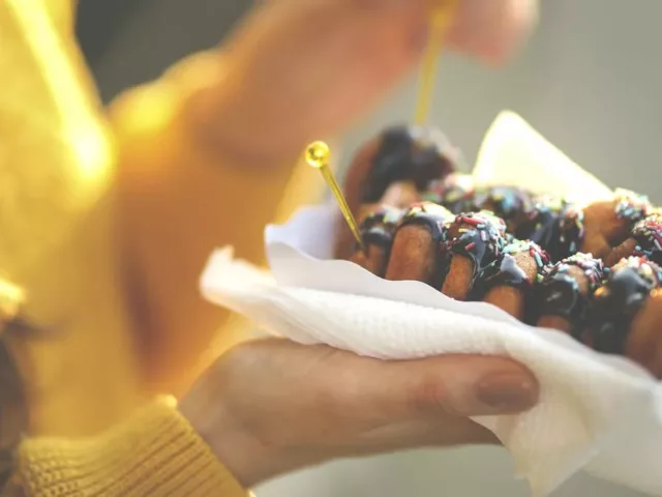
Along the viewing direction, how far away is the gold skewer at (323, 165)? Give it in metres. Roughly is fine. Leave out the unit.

0.38

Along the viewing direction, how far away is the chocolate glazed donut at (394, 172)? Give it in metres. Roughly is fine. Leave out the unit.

0.43

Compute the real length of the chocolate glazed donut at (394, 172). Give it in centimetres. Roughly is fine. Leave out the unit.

5

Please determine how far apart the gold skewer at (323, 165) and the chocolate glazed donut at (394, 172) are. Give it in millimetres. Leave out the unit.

57

